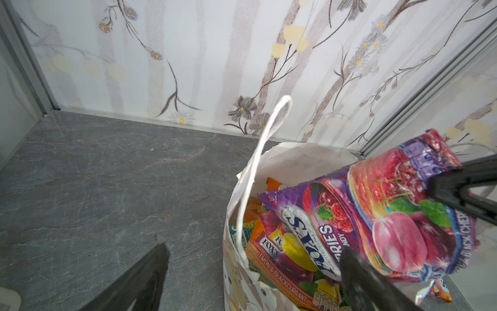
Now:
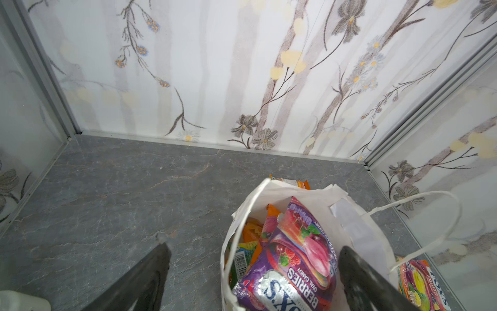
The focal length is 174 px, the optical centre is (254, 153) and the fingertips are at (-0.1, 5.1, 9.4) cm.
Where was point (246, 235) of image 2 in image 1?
[248, 215]
